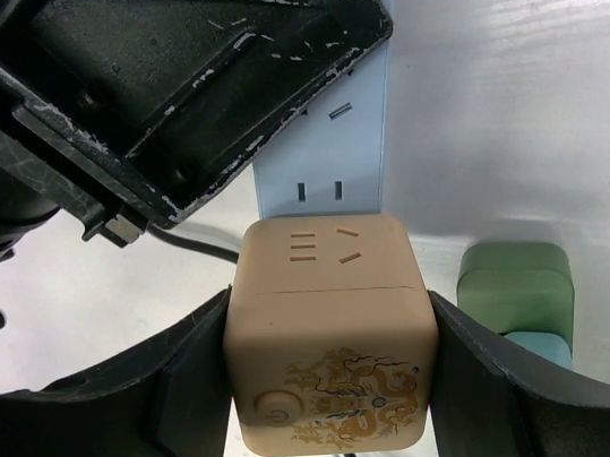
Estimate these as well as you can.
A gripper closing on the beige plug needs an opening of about 5.3 centimetres.
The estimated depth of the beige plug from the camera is 10.9 centimetres.
